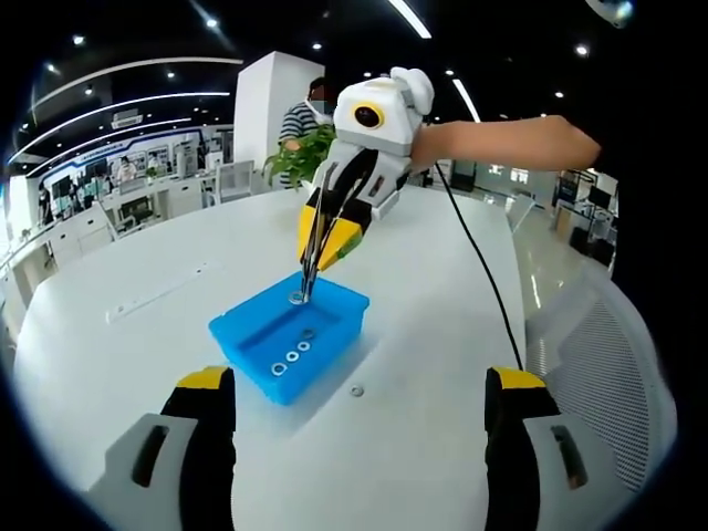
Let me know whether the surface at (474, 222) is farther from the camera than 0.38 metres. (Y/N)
Y

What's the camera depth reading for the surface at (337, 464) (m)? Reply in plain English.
It's roughly 0.150 metres from the lens.

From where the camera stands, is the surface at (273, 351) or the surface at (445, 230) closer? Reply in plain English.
I'd say the surface at (273, 351).

